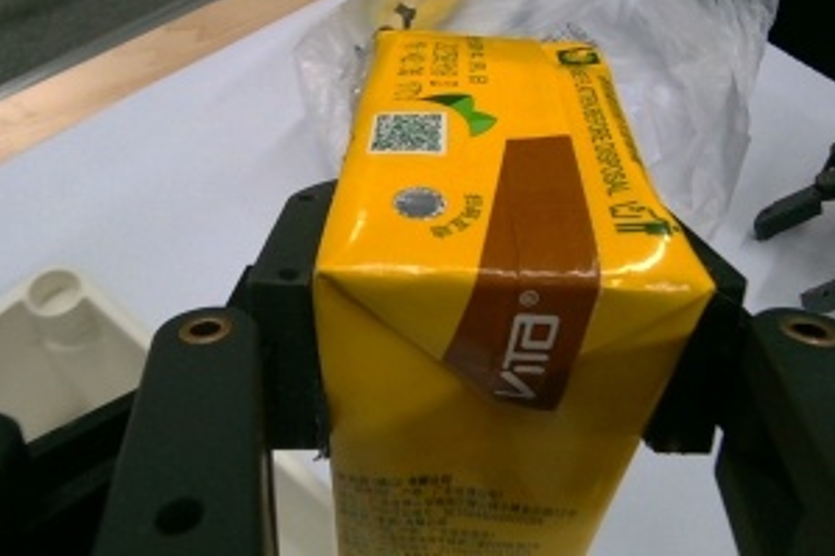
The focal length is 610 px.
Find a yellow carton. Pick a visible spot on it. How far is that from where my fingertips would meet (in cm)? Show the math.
Where the fingertips would meet: at (458, 231), depth ≈ 11.2 cm
Yellow carton: at (515, 286), depth ≈ 6.6 cm
Ahead = object depth - fingertip depth = 6.6 - 11.2 = -4.6 cm
Right of the fingertips ≈ 0.2 cm
Down from the fingertips ≈ 0.5 cm
Total distance = √(ahead² + right² + down²) = √((-4.6)² + 0.2² + 0.5²) = 4.6 cm
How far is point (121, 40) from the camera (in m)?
1.30
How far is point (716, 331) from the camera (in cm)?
7.4
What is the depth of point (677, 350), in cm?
7.1
